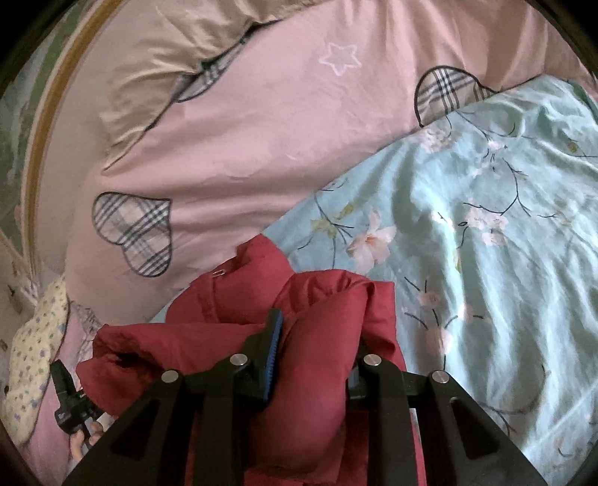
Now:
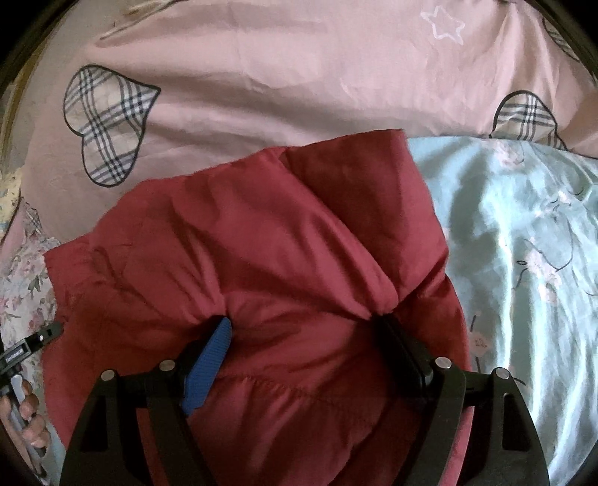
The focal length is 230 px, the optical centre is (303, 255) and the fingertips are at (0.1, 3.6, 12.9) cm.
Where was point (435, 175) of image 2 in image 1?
[376, 190]
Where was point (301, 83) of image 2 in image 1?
[262, 167]
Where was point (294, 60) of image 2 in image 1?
[250, 150]
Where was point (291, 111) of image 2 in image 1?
[266, 186]
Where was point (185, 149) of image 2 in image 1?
[205, 234]
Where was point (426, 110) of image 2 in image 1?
[355, 141]
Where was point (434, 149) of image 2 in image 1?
[375, 165]
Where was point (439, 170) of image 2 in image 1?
[378, 184]
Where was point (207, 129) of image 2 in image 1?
[215, 217]
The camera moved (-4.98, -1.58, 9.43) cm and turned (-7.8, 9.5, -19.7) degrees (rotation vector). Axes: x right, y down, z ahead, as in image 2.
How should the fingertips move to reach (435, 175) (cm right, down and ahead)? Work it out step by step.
In image 1: (376, 190)
Lens distortion: too large to triangulate
Depth: about 18.5 cm
Right of the camera: about 12.8 cm
Down from the camera: about -7.7 cm
From the fingertips = (right, down, depth) - fingertips = (12.8, -7.7, 18.5) - (0.1, 3.6, 12.9) = (12.7, -11.3, 5.6) cm
Between the fingers? no
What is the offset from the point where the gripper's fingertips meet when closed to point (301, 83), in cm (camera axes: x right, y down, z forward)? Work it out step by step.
In image 1: (262, 167)
Lens distortion: large, but it mostly cancels out here
With the camera's turn undone = (262, 167) rotated by (7.8, -9.5, 19.7) degrees = (259, 109)
Parallax in x = 259 - 301 = -42 px
Pixels from centre = 259 - 303 = -44 px
Depth = (focal length * move right - pixels from centre * move ahead) / parallax = (230 * (-4.98) - (-44) * 9.43) / (-42) = (-1145.4 - (-414.92)) / (-42) = -730.48 / (-42) = 17.4 cm
Right of the camera: about -0.2 cm
Down from the camera: about -16.3 cm
From the fingertips = (right, down, depth) - fingertips = (-0.2, -16.3, 17.4) - (0.1, 3.6, 12.9) = (-0.3, -19.9, 4.5) cm
Between the fingers? no
